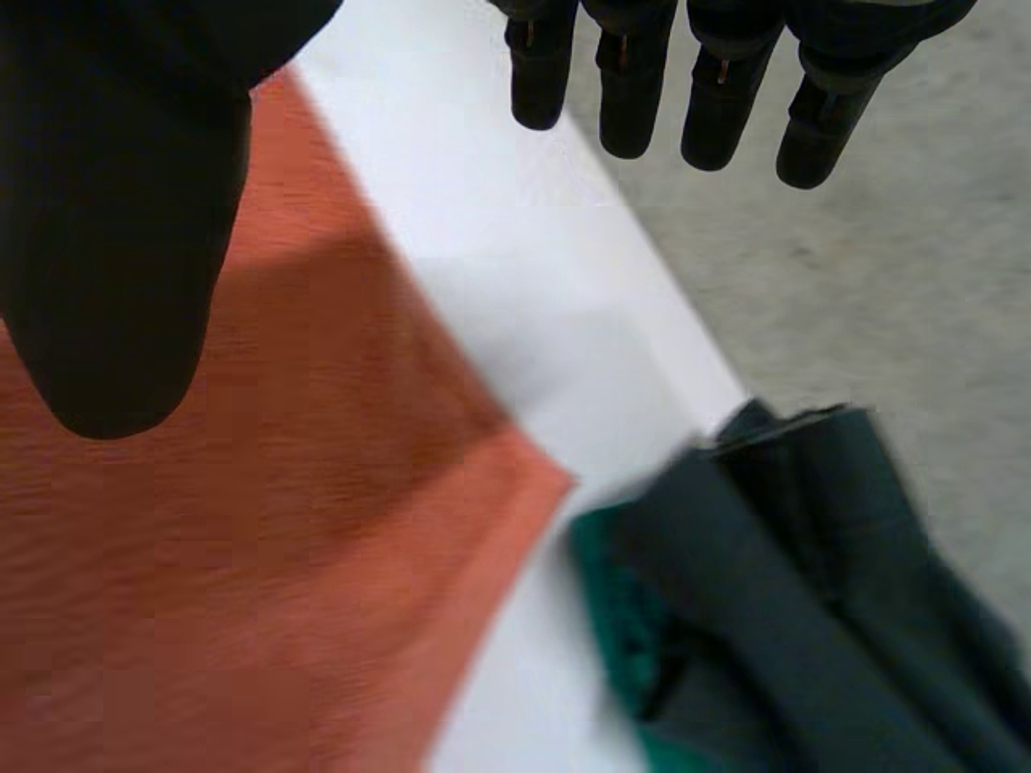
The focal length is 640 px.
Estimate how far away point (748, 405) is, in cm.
35.8
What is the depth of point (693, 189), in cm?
58.0
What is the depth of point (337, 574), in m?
0.18
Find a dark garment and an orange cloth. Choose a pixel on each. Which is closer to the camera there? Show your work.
Dark garment: pixel (814, 640), depth ≈ 18.9 cm
Orange cloth: pixel (255, 586), depth ≈ 15.9 cm
Depths: 15.9 < 18.9
Closer to the camera: orange cloth
